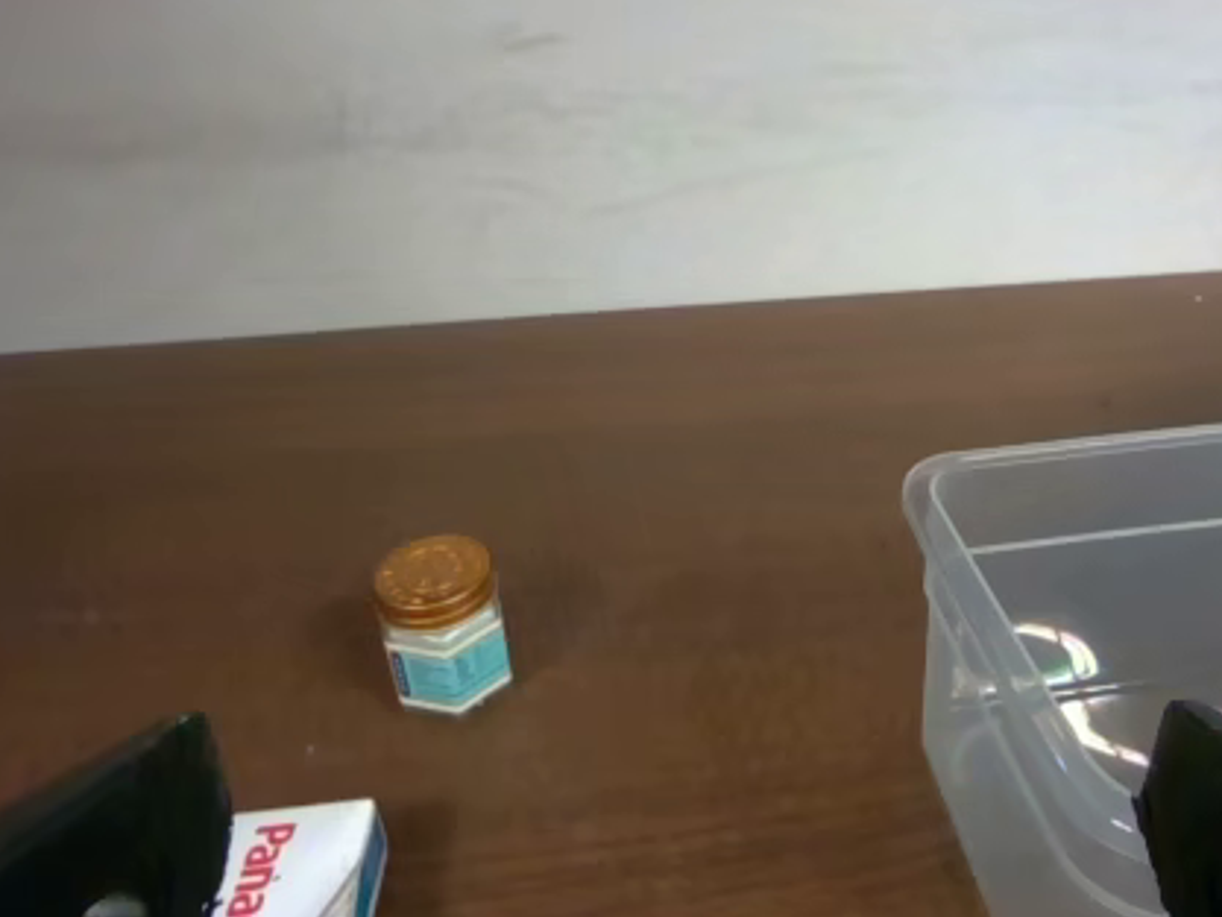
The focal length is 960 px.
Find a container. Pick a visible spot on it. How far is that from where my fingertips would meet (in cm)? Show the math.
Where the fingertips would meet: at (684, 757), depth ≈ 9.5 cm
Container: at (435, 581), depth ≈ 30.8 cm
Forward = object depth − fingertip depth = 30.8 − 9.5 = 21.3 cm
Right of the fingertips ≈ -8.3 cm
Down from the fingertips ≈ 1.8 cm
Distance = √(forward² + right² + down²) = √(21.3² + (-8.3)² + 1.8²) = 22.9 cm
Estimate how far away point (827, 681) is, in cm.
33.4
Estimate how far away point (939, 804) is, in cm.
28.8
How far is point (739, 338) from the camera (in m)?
0.584
